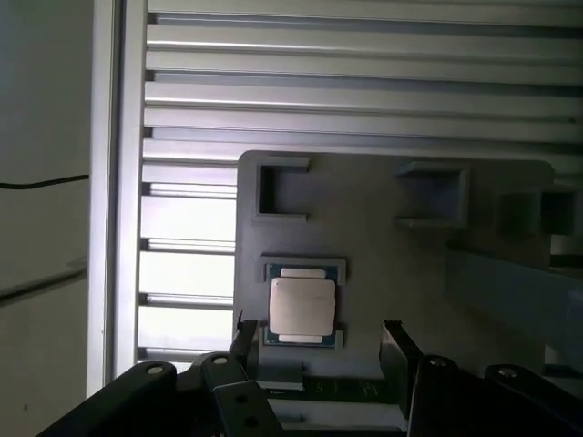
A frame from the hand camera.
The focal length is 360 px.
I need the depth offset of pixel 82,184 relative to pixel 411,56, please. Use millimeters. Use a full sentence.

Subtracting the depth of pixel 411,56 from that of pixel 82,184 gives 848 mm.

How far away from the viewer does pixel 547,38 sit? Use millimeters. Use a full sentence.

The image puts pixel 547,38 at a depth of 246 mm.

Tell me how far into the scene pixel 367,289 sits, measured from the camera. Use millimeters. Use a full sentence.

Pixel 367,289 is at a depth of 248 mm.

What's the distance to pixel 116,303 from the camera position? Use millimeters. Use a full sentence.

Pixel 116,303 sits 259 mm from the camera.

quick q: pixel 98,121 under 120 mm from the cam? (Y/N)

N

